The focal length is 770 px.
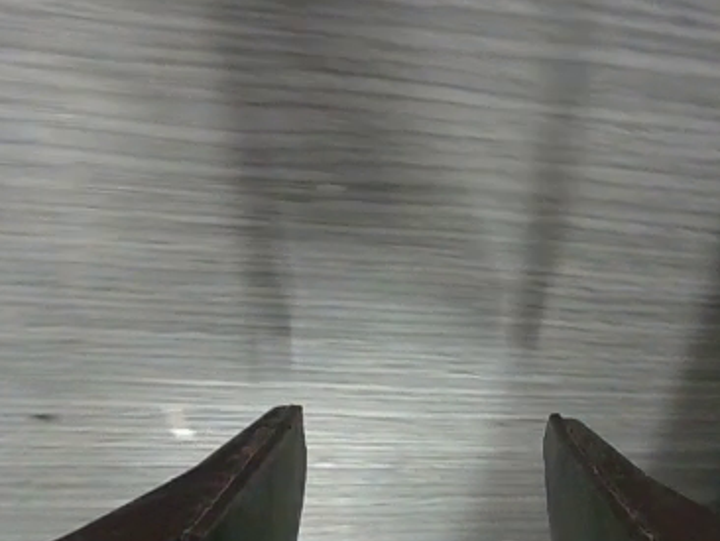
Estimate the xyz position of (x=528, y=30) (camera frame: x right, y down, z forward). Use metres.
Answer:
(0.027, -0.039, 0.126)

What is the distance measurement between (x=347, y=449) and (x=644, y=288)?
0.07 meters

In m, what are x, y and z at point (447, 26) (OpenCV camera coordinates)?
(0.014, -0.038, 0.125)

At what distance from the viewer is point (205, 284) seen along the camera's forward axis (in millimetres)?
147

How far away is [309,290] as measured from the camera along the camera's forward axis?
150 mm

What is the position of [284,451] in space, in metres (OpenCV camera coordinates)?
(-0.012, 0.029, 0.124)

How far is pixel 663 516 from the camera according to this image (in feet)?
0.29

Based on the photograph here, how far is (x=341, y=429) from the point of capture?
0.17 meters

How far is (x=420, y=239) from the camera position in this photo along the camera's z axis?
0.15 meters

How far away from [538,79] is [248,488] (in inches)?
3.18

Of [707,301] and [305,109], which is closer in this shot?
[305,109]

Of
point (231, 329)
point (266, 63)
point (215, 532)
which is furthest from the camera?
point (231, 329)

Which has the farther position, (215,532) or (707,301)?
(707,301)

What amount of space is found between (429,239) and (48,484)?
101 millimetres

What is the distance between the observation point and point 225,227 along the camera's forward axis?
14.1cm

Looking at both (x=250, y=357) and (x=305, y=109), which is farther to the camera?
(x=250, y=357)

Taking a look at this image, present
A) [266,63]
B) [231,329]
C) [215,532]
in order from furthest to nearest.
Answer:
[231,329]
[266,63]
[215,532]

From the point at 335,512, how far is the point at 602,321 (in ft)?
0.26

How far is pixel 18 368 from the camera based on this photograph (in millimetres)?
154

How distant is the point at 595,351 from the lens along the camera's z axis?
165 mm

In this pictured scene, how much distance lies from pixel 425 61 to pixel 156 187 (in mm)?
50

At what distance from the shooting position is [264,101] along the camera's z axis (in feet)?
0.42
